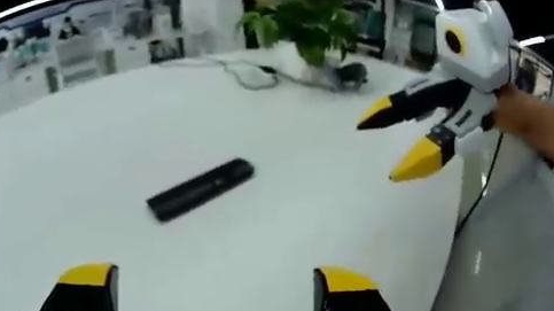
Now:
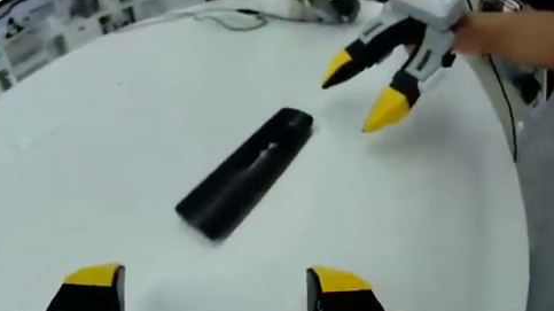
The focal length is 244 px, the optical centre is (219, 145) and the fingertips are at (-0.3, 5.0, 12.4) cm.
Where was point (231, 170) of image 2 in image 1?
[186, 190]
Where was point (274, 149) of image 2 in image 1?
[219, 185]
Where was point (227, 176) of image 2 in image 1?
[183, 192]
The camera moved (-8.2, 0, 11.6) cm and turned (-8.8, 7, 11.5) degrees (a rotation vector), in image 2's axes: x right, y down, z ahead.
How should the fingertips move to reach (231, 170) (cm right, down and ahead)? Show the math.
Match in image 1: (186, 190)
Lens distortion: small
Corrected for the turn = (186, 190) rotated by (8.8, -7, -11.5) degrees = (162, 161)
Disparity in x = 162 - 231 = -69 px
Pixels from centre = 162 - 219 = -57 px
Depth = (focal length * move right - pixels from centre * move ahead) / disparity = (244 * (-8.2) - (-57) * 11.6) / (-69) = (-2000.8 - (-661.2)) / (-69) = -1339.6 / (-69) = 19.4 cm
Right of the camera = (x - centre x) * depth / focal length = (231 - 219) * 19.4 / 244 = 1.0 cm
Down from the camera = (y - centre y) * depth / focal length = (170 - 145) * 19.4 / 244 = 2.0 cm
Offset = (right, down, depth) - fingertips = (1.0, 2.0, 19.4) - (-0.3, 5.0, 12.4) = (1.3, -3.0, 7.0) cm
Is that point where the fingertips would close? no
